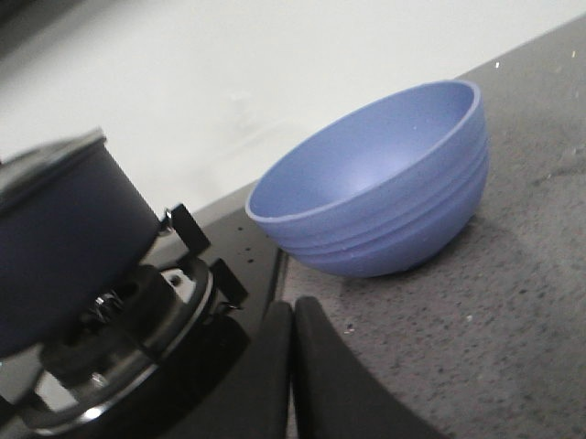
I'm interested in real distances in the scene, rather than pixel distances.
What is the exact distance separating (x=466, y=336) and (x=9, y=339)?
27.4 cm

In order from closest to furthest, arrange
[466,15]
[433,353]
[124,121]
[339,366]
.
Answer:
1. [339,366]
2. [433,353]
3. [466,15]
4. [124,121]

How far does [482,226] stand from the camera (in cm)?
26.2

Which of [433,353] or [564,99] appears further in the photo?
[564,99]

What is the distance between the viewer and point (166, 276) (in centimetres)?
41.7

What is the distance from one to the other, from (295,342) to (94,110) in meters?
0.573

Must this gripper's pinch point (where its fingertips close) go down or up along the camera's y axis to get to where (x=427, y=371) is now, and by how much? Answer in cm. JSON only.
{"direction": "down", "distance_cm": 3.9}

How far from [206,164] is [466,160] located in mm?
444

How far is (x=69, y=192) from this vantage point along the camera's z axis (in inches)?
11.43

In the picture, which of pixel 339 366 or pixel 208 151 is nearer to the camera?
pixel 339 366

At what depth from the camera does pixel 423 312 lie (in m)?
0.228

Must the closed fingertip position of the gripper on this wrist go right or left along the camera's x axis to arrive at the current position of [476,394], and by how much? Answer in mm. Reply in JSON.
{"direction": "right", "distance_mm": 69}

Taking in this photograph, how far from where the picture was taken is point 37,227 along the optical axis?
278mm

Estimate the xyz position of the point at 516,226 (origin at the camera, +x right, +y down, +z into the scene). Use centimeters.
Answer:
(12.0, 0.9, 24.6)

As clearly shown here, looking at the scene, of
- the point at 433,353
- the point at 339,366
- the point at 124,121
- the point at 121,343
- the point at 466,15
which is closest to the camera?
the point at 339,366

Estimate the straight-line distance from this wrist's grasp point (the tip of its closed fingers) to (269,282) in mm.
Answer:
214

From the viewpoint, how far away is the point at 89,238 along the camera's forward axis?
0.297 meters

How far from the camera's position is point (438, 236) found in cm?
22.7

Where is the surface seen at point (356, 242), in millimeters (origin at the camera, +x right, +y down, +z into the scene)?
(29, 16, 218)

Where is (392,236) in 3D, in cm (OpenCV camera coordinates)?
(4.6, 1.3, 21.5)

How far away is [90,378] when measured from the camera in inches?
12.84

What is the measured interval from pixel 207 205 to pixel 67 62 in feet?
0.809

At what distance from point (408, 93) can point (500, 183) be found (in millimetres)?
84

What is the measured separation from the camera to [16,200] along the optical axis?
269 millimetres

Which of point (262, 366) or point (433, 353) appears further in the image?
point (433, 353)

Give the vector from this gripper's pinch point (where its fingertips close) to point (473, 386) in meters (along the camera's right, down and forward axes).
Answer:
(0.069, 0.038, 0.062)

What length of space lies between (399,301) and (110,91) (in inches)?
18.91
